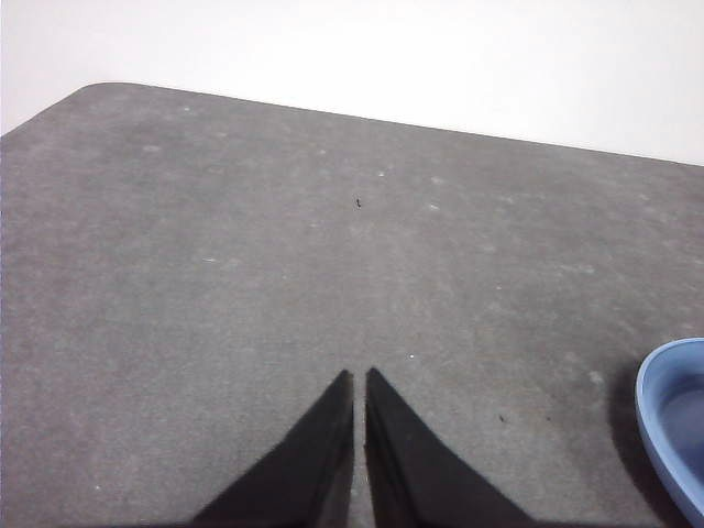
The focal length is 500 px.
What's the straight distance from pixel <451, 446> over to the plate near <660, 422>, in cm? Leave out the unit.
13.4

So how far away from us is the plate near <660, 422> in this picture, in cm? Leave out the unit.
29.5

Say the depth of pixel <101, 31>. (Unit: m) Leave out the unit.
0.633

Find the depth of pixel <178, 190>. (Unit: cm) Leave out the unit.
44.3

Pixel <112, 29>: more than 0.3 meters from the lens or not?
Yes.

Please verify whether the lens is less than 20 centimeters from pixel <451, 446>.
No.

